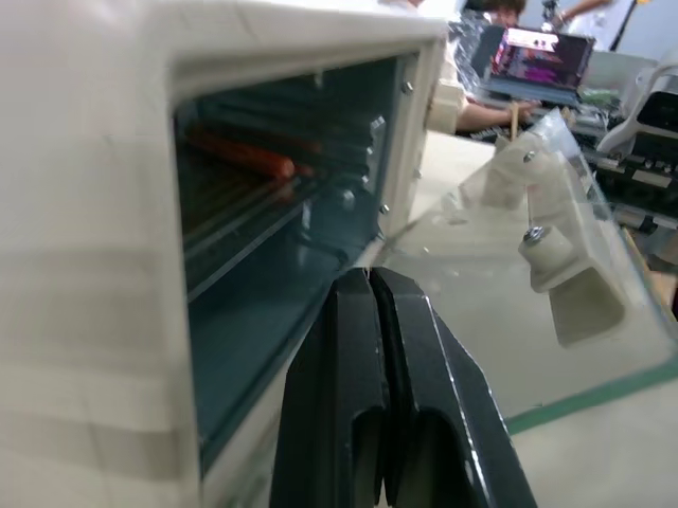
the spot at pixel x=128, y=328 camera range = 0.089 meters
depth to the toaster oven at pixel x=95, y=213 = 0.078 meters
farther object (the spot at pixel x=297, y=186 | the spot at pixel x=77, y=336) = the spot at pixel x=297, y=186
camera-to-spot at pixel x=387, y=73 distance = 0.296 meters
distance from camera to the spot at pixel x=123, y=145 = 0.073 meters
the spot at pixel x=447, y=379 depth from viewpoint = 0.062 meters
